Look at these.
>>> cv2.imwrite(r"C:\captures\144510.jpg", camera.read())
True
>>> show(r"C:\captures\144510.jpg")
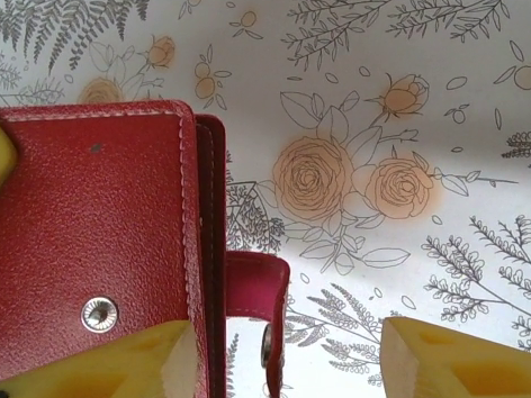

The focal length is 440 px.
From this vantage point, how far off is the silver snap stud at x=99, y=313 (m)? Roughly 0.109 m
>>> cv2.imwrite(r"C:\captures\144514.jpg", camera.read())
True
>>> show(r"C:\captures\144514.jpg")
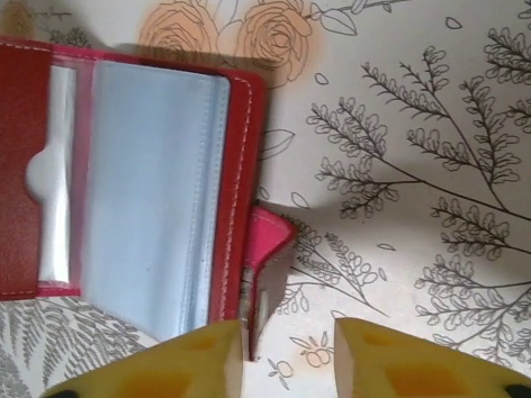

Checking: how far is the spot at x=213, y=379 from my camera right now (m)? Roughly 0.068 m
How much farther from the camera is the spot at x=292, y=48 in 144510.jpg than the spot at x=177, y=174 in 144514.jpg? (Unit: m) 0.063 m
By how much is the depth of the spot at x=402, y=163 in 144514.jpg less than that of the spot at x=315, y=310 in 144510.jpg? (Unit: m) 0.090 m
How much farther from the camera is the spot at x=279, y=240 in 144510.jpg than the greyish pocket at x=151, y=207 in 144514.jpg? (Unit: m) 0.057 m
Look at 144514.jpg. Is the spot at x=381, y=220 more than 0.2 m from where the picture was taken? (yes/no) No
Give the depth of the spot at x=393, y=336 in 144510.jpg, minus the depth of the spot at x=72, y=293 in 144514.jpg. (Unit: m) -0.106 m
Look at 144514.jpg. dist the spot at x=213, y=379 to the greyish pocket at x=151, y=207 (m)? Roughly 0.096 m
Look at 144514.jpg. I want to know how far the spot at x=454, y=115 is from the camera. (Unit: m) Roughly 0.105 m
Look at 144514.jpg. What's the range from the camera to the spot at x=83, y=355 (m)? Roughly 0.216 m
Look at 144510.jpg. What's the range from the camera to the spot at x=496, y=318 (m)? Roughly 0.169 m
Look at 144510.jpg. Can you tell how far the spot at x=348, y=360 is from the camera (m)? Roughly 0.198 m
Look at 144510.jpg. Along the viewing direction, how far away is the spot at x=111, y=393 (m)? Roughly 0.073 m
